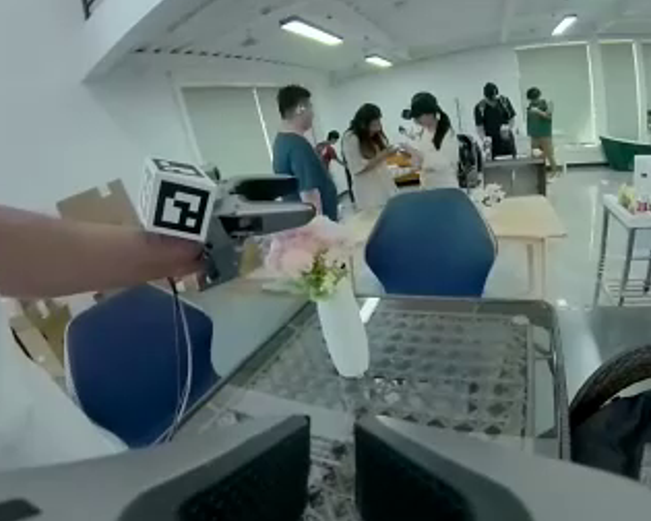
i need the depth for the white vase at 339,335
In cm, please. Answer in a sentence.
The camera is separated from the white vase at 339,335 by 52.1 cm.
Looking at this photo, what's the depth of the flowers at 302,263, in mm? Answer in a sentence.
In camera coordinates, the flowers at 302,263 has a depth of 419 mm.
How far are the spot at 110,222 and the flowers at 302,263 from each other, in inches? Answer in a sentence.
Measured point to point, the spot at 110,222 and the flowers at 302,263 are 122.7 in apart.
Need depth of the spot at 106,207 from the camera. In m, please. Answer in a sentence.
Relative to the camera, the spot at 106,207 sits at a depth of 2.685 m.
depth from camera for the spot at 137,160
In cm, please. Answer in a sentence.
Seen from the camera, the spot at 137,160 lies at a depth of 315.4 cm.
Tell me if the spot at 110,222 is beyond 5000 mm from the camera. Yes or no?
no
